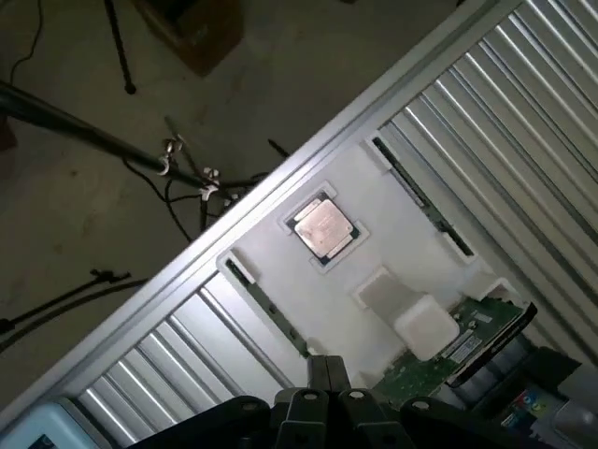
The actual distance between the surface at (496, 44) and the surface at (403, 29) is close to 1.0 meters.
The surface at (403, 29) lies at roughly 1.2 meters from the camera.
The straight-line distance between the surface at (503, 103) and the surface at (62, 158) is 1.3 meters.
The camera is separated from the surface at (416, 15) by 1.2 meters.
